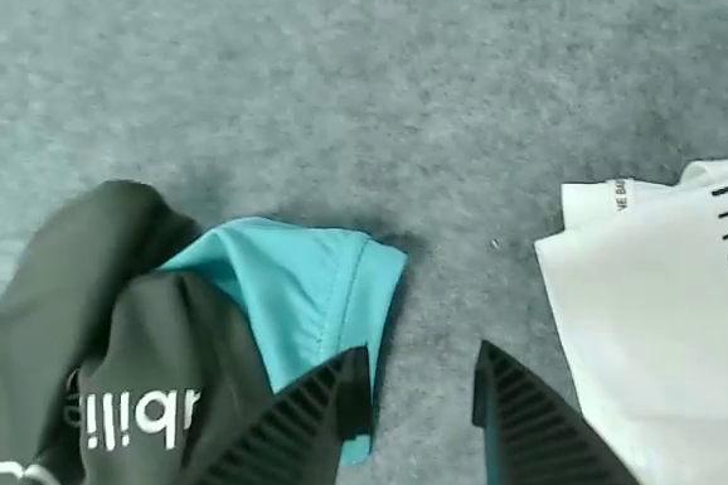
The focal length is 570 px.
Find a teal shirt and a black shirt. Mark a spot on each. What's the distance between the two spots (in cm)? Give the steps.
Teal shirt: at (304, 290), depth ≈ 23.0 cm
Black shirt: at (88, 342), depth ≈ 20.6 cm
Gap in the image plane ≈ 7.5 cm
Depth gap = 23.0 - 20.6 = 2.4 cm
Distance = √(gap in the image plane² + depth gap²) = √(7.5² + 2.4²) = 7.9 cm
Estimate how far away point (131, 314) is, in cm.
21.1
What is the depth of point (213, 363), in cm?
20.8
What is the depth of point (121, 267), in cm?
22.2
